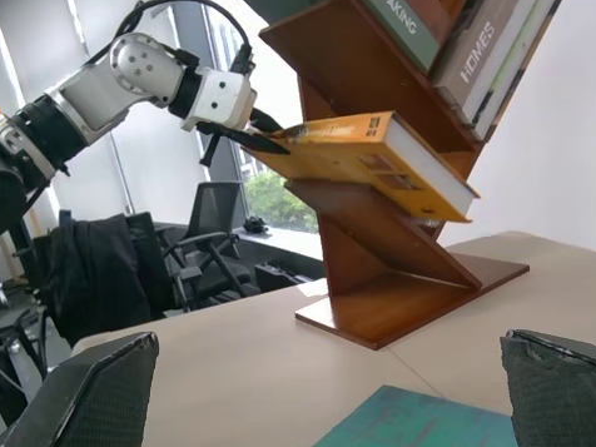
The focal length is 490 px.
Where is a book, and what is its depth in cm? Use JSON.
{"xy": [378, 148], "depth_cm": 42.7}
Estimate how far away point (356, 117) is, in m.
0.44
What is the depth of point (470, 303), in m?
0.60
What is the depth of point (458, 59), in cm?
51.5
